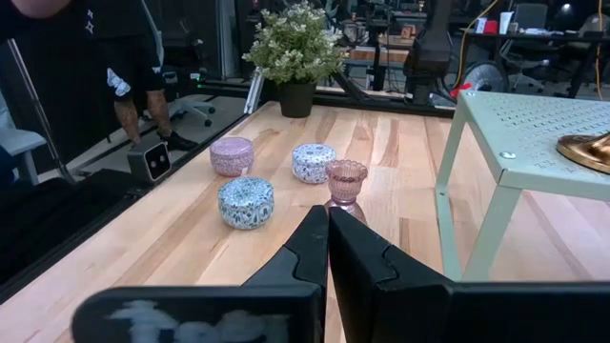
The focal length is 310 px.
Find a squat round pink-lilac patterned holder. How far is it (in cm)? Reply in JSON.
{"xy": [232, 151], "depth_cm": 43.2}
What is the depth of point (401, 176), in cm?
46.5
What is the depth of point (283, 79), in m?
0.595
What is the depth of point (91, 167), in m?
2.296
